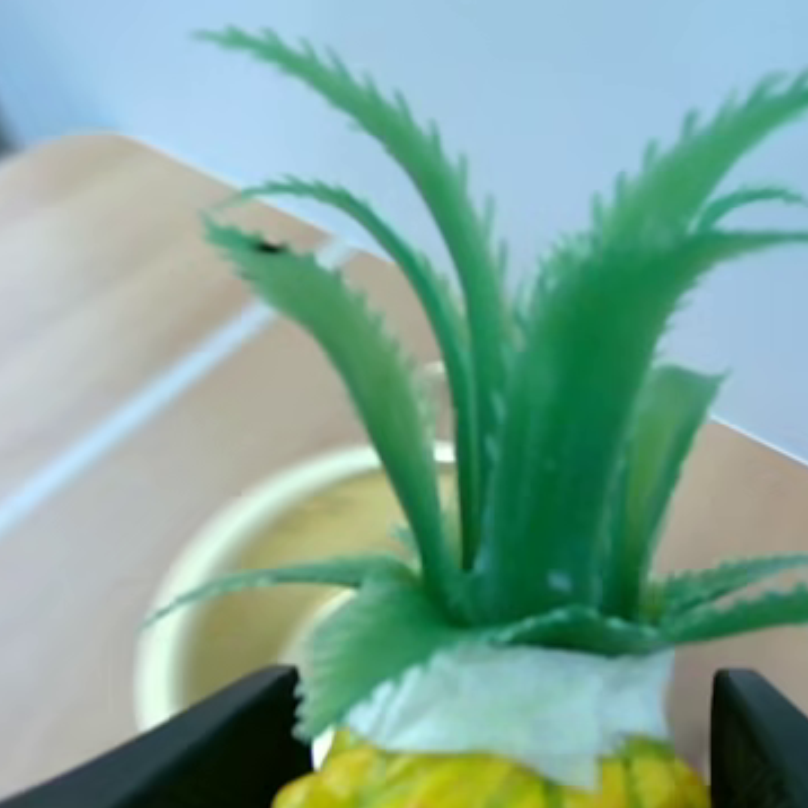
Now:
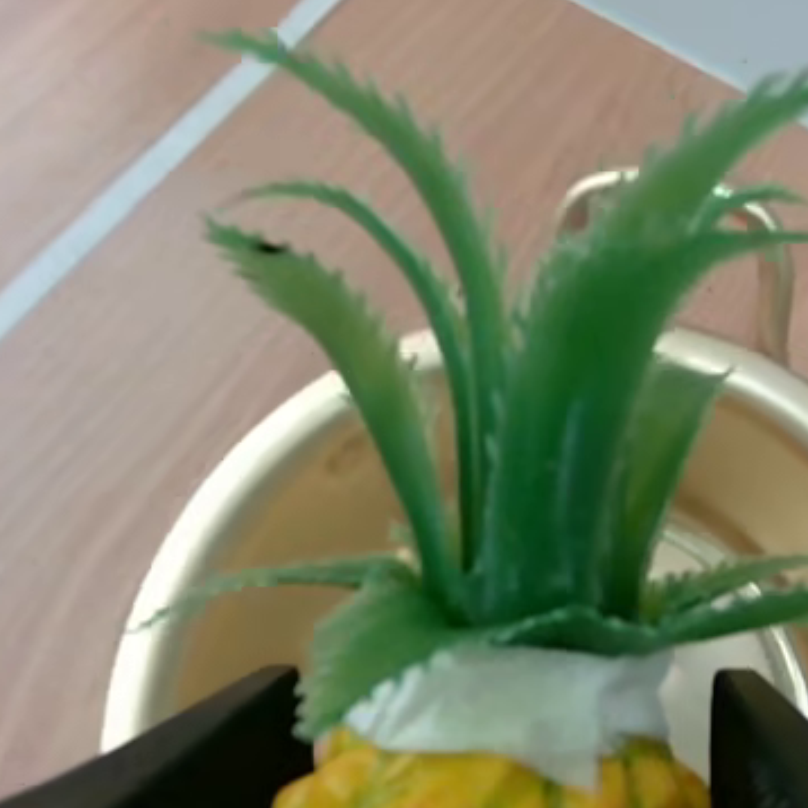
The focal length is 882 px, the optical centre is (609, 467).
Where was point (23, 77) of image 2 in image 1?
[16, 340]
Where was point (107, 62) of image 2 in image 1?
[75, 330]
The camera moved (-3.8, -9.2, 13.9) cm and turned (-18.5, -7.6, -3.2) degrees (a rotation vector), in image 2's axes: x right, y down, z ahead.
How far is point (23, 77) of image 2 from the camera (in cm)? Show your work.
In image 1: (16, 340)
Lens distortion: too large to triangulate
Depth ~ 29.5 cm
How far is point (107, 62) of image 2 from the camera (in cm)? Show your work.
In image 1: (75, 330)
Lens distortion: small
With the camera's turn undone = (75, 330) rotated by (18.5, 7.6, 3.2) degrees = (192, 4)
Parallax in x = 192 - 107 = 85 px
Pixels from centre = 192 - 609 = -417 px
Depth = (focal length * move right - pixels from centre * move ahead) / parallax = (882 * (-3.8) - (-417) * 13.9) / 85 = (-3351.6 - (-5796.3)) / 85 = 2444.7 / 85 = 28.8 cm
